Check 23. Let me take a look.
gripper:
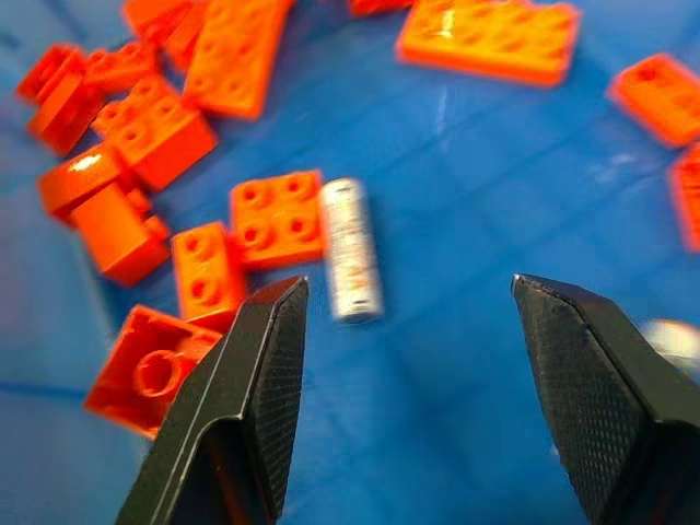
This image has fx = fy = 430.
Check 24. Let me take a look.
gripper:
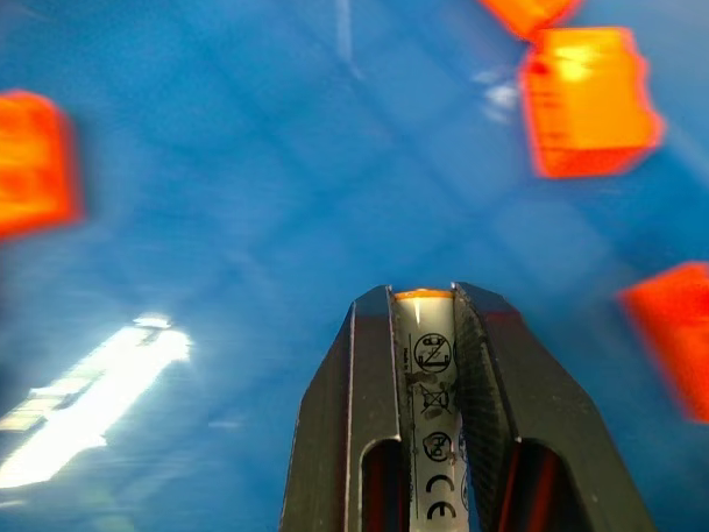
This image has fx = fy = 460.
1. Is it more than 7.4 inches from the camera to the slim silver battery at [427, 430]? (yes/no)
No.
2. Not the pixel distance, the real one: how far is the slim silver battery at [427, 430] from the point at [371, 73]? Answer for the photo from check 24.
Around 4.0 inches, point to point.
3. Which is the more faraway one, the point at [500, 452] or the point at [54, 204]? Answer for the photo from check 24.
The point at [54, 204], it's more distant.
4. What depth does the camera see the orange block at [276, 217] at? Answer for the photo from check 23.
The orange block at [276, 217] sits about 6.0 inches away.
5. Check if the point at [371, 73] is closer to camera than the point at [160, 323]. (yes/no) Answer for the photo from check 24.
No.
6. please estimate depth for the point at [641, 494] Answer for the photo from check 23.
Maybe 2.4 inches.
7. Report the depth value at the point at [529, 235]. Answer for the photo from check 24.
4.8 inches, roughly.
